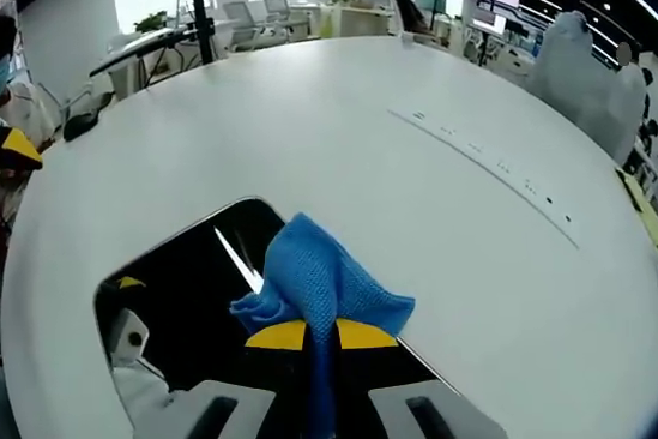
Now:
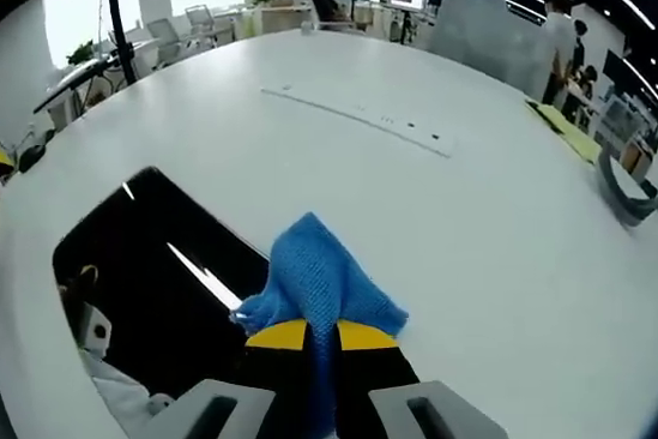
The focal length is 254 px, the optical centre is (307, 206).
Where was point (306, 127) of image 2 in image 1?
[455, 183]
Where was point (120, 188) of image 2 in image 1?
[205, 220]
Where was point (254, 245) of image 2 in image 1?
[420, 360]
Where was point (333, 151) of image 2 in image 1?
[490, 227]
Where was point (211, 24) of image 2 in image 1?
[287, 14]
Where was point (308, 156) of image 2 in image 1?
[467, 230]
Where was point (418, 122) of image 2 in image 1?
[550, 196]
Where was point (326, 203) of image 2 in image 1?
[491, 304]
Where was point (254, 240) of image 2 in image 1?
[420, 352]
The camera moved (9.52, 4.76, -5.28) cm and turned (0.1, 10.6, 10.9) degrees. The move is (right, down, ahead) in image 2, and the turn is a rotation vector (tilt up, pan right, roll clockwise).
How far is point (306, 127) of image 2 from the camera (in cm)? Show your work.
In image 1: (455, 183)
Lens distortion: too large to triangulate
Depth ≈ 28.6 cm
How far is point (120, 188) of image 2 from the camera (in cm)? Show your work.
In image 1: (205, 220)
Lens distortion: too large to triangulate
Depth ≈ 21.7 cm
